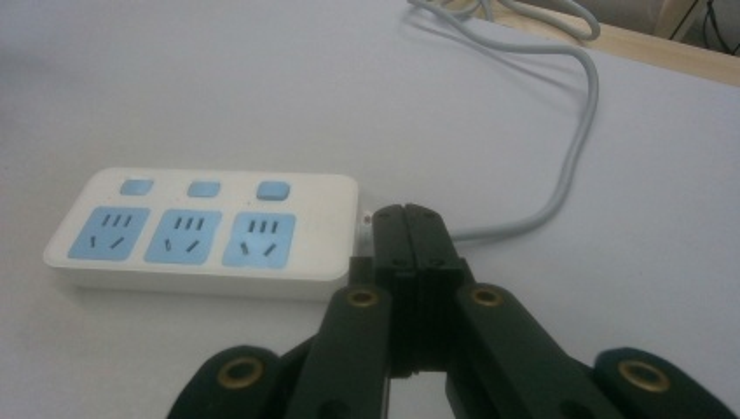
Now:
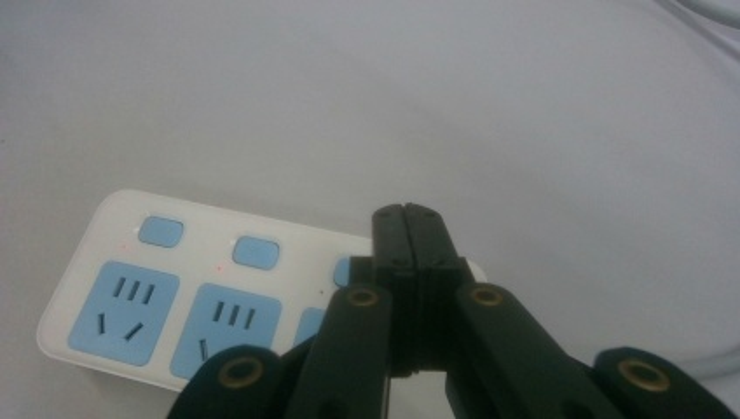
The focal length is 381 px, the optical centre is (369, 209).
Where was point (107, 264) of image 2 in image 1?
[97, 209]
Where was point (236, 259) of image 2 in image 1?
[190, 194]
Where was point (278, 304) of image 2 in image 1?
[219, 213]
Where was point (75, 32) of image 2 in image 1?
[66, 99]
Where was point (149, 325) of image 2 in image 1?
[128, 237]
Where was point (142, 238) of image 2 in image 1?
[122, 192]
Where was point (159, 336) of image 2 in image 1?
[136, 242]
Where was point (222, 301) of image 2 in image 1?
[181, 217]
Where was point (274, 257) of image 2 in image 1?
[217, 189]
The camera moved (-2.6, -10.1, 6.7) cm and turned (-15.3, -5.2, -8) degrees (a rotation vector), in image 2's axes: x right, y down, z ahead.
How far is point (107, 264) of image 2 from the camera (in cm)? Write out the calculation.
Same point in image 1: (97, 209)
Lens distortion: small
With the camera's turn undone = (97, 209) rotated by (15.3, 5.2, 8) degrees = (144, 72)
Disparity in y = 72 - 264 = -192 px
Pixels from centre = 72 - 209 = -137 px
Depth = (focal length * move down - pixels from centre * move ahead) / disparity = (381 * (-10.1) - (-137) * 6.7) / (-192) = (-3848.1 - (-917.9)) / (-192) = -2930.2 / (-192) = 15.3 cm
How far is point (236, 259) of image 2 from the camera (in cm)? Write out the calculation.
Same point in image 1: (190, 194)
Lens distortion: small
With the camera's turn undone = (190, 194) rotated by (15.3, 5.2, 8) degrees = (233, 68)
Disparity in y = 68 - 259 = -191 px
Pixels from centre = 68 - 209 = -141 px
Depth = (focal length * move down - pixels from centre * move ahead) / disparity = (381 * (-10.1) - (-141) * 6.7) / (-191) = (-3848.1 - (-944.7)) / (-191) = -2903.4 / (-191) = 15.2 cm
